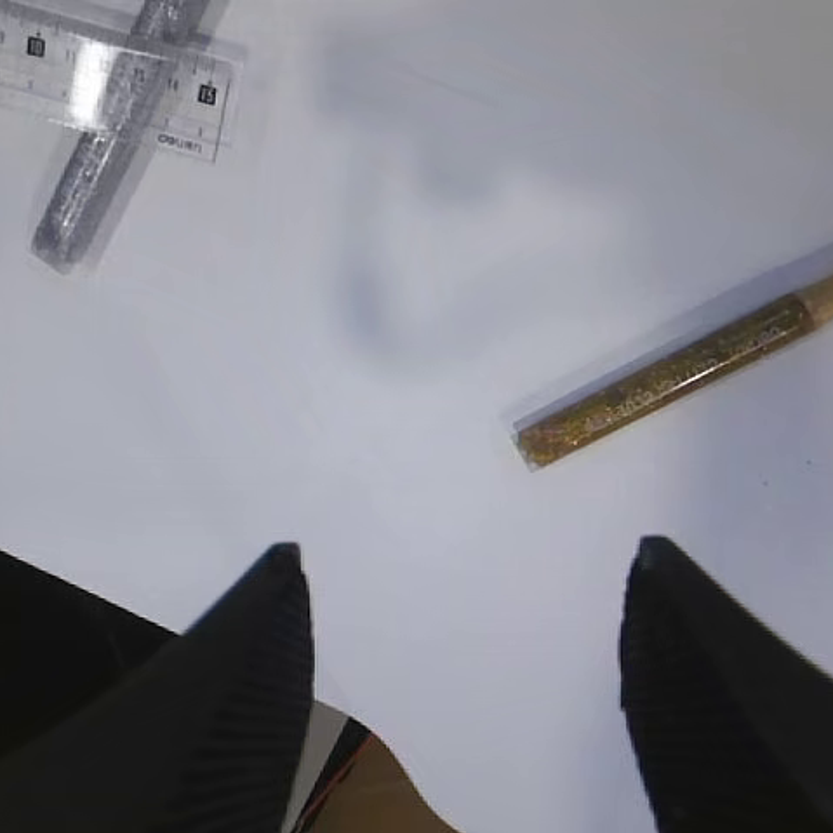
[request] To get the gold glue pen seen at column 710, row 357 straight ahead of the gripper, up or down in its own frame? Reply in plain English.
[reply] It's down.
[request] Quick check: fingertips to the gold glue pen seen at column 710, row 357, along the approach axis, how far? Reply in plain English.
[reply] 14.3cm ahead.
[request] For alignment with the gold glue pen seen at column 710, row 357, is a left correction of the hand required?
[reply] no
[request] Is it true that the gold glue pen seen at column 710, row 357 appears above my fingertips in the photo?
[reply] Yes.
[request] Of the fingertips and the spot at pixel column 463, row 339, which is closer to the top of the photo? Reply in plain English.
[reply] The spot at pixel column 463, row 339 is nearer the top of the photo than the fingertips.
